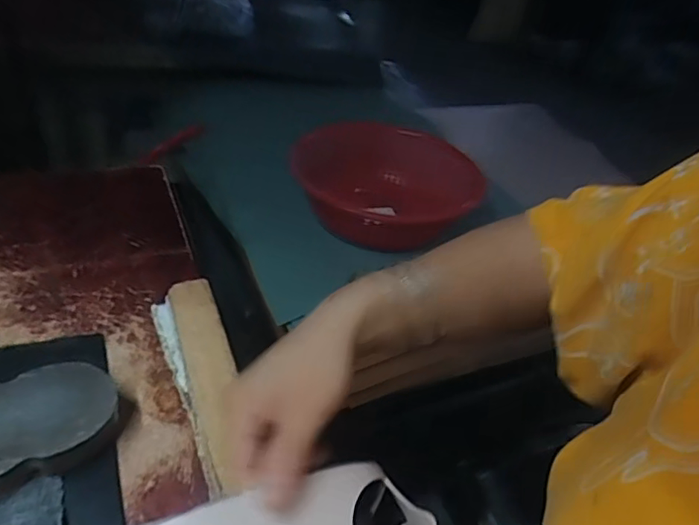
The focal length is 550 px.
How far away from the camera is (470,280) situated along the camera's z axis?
0.360 metres

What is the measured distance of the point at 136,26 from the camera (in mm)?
1417

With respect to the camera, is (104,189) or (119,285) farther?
(104,189)

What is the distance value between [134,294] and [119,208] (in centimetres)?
13.1

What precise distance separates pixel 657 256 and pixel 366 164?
32.72 inches

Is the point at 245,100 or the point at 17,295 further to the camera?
the point at 245,100

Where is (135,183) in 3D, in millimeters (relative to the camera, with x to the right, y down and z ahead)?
(-239, -88, 611)

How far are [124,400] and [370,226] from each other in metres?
0.541

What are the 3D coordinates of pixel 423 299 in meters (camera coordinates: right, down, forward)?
(0.046, 0.023, 0.343)

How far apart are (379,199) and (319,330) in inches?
31.31

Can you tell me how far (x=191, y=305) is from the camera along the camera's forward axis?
0.454m

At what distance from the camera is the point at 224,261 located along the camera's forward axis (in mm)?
1060

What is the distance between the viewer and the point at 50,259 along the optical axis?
0.503m

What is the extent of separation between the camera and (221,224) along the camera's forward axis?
42.51 inches

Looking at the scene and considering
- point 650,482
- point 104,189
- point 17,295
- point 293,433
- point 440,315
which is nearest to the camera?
point 650,482

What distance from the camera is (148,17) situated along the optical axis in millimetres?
1418

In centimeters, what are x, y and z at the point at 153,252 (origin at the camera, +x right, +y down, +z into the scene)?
(-19.1, -1.0, 53.2)

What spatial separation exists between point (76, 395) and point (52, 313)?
120mm

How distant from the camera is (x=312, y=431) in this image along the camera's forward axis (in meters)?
0.301

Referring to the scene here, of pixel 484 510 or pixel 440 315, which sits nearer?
pixel 440 315

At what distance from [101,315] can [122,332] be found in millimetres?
27

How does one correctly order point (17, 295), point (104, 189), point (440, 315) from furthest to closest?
point (104, 189)
point (17, 295)
point (440, 315)

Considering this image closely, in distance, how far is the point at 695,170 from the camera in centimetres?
27.3
